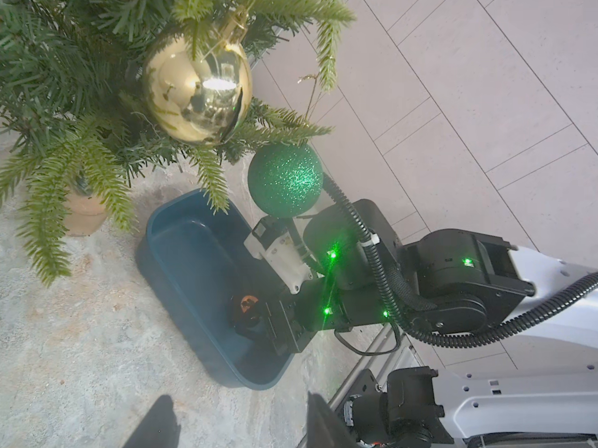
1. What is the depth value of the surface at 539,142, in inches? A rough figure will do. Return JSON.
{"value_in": 24}
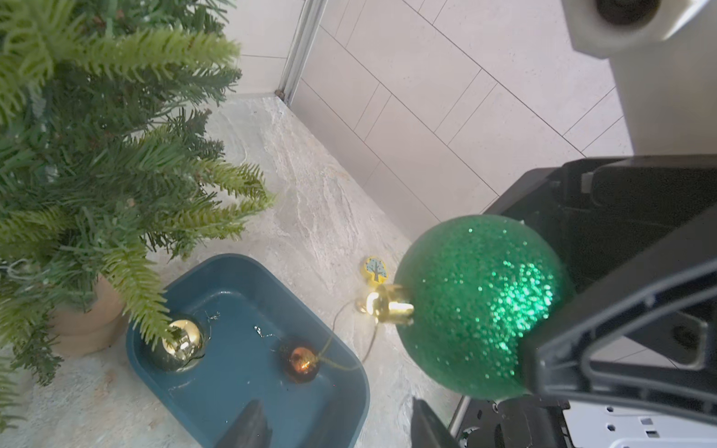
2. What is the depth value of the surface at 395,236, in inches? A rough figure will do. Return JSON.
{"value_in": 25}
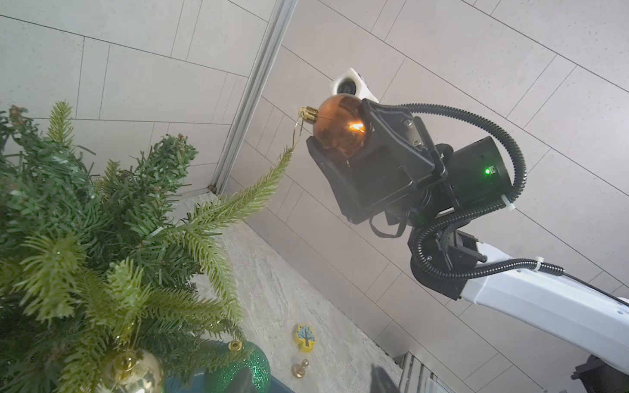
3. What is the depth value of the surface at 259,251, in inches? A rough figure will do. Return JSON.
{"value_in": 30}
